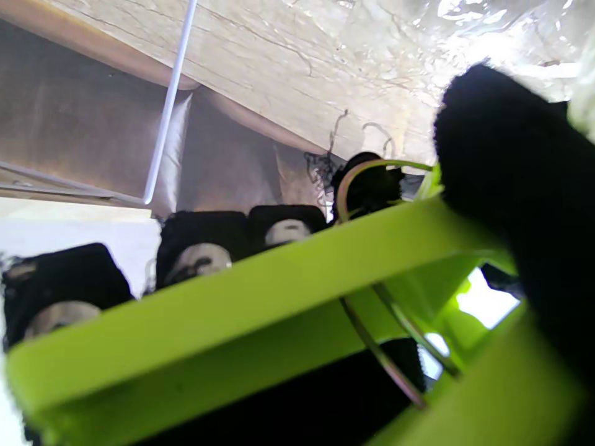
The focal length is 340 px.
1. I want the one farther from the camera, the surface at (227, 182) or the surface at (199, 61).
A) the surface at (227, 182)
B) the surface at (199, 61)
A
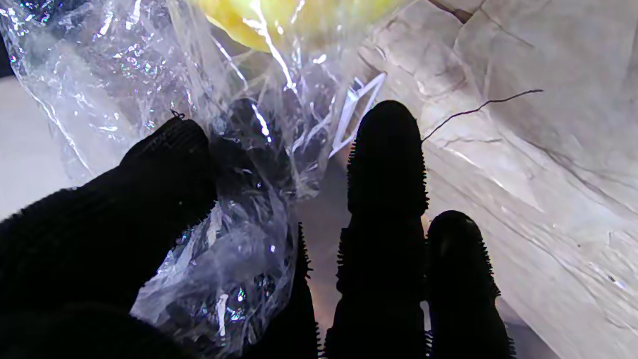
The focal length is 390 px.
2. I want the one farther from the camera, the surface at (546, 337) or the surface at (600, 104).
A) the surface at (600, 104)
B) the surface at (546, 337)
B
